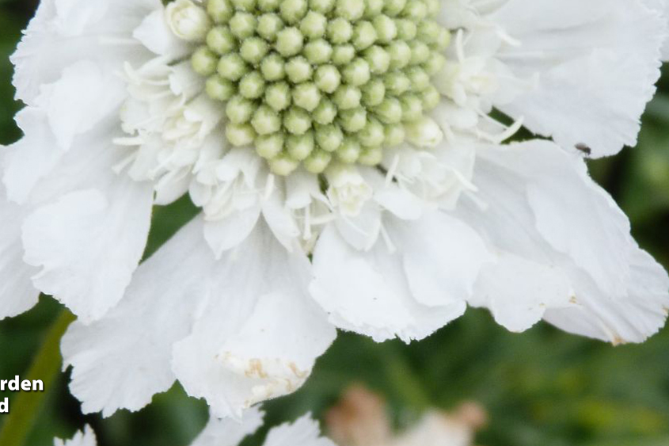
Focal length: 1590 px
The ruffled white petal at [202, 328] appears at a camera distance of 6.2 inches.
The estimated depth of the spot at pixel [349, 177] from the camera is 6.3 inches.
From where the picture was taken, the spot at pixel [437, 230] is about 6.3 inches away.
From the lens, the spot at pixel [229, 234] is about 6.2 inches away.
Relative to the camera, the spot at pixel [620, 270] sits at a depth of 6.2 inches.
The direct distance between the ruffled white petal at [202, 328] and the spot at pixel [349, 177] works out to 0.8 inches.
